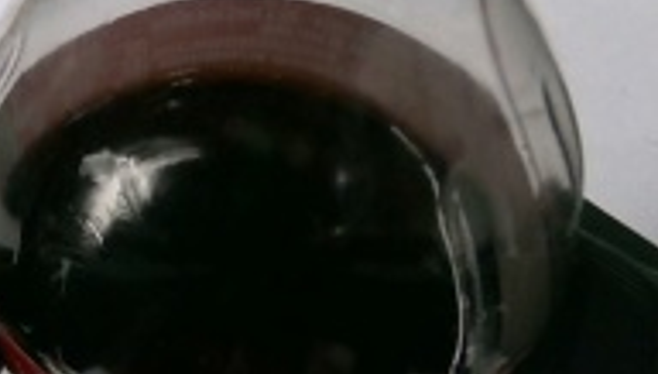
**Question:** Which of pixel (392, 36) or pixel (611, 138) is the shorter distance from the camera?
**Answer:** pixel (392, 36)

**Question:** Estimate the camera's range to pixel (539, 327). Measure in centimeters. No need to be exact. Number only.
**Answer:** 9

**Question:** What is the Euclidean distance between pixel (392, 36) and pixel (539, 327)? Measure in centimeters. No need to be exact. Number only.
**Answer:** 4

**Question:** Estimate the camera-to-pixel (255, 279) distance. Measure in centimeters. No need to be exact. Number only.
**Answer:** 7

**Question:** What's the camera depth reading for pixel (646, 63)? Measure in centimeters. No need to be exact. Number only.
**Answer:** 32

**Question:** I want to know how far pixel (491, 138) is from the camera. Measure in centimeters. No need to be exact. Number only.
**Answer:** 7

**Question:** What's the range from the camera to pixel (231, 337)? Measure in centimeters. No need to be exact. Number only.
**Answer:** 7

